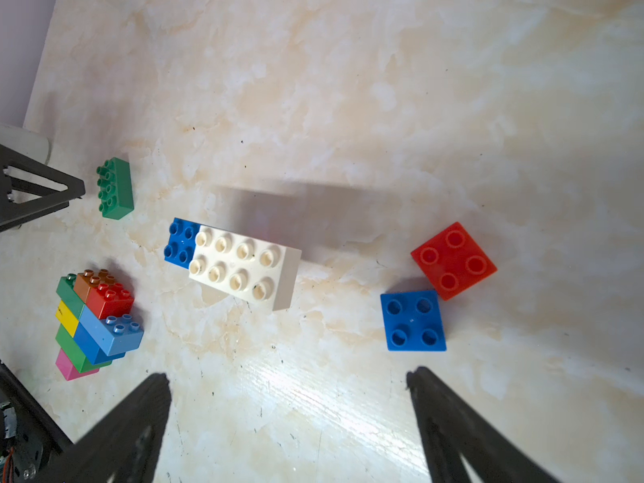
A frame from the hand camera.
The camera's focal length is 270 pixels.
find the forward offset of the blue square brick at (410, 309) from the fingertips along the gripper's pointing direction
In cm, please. I'd say 6.7 centimetres.
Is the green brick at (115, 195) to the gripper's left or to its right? Confirmed: left.
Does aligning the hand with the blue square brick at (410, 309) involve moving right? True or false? True
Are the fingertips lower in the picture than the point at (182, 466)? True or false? False.
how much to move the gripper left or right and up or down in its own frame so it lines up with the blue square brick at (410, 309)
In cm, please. It's 7.2 centimetres to the right and 2.4 centimetres down in the gripper's frame.
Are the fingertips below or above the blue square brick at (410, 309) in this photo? The fingertips appear below the blue square brick at (410, 309) in the photo.
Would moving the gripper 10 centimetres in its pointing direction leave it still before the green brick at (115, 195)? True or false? True
